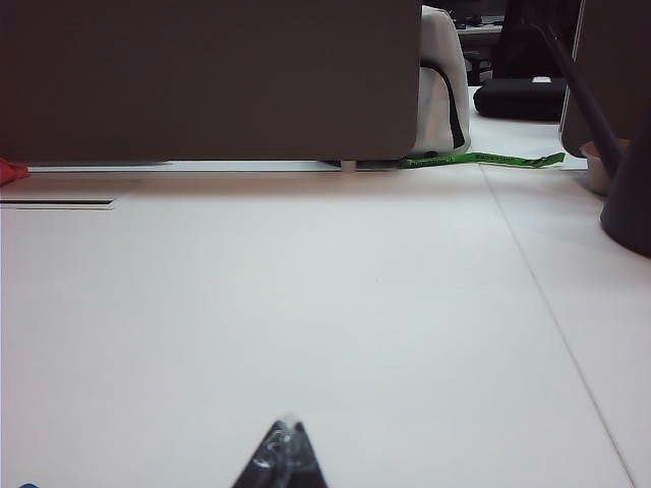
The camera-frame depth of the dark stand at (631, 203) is 0.474 m.
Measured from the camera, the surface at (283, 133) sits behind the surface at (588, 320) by 0.330 m.
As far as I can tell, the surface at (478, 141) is 0.848 m from the camera.
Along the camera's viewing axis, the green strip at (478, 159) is 0.746 m out.
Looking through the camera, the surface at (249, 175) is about 0.739 m away.
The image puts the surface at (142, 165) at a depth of 0.803 m.
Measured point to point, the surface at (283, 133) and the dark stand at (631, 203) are 0.461 m apart.
